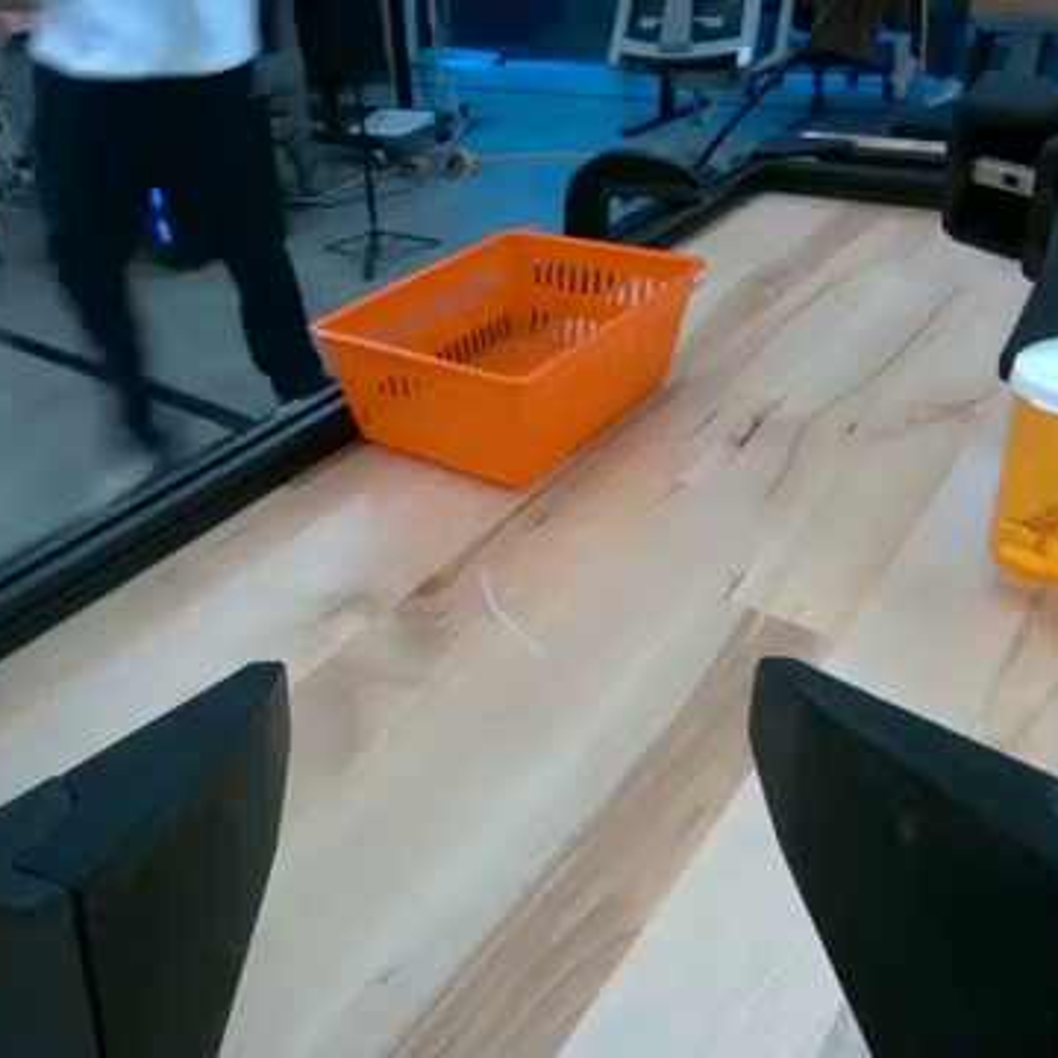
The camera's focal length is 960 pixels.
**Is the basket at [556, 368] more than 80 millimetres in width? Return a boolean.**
true

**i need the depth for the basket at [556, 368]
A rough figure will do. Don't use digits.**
three hundred sixty-eight millimetres

